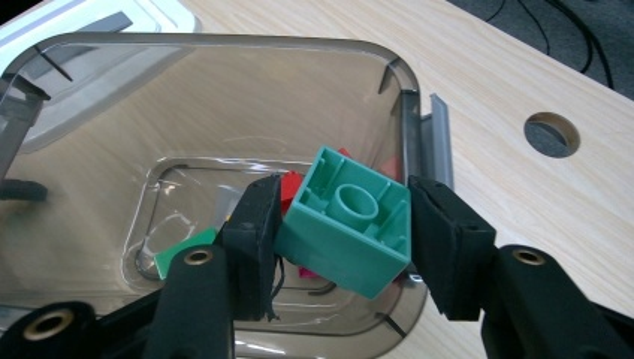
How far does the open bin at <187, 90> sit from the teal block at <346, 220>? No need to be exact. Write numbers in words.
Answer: nineteen centimetres
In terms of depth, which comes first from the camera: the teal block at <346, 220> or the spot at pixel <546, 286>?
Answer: the spot at pixel <546, 286>
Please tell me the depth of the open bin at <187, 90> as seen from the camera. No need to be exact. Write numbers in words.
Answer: twenty-three centimetres
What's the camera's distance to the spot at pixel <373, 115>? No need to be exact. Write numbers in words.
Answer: twenty-two centimetres
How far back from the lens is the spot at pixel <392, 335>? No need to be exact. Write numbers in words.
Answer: thirteen centimetres
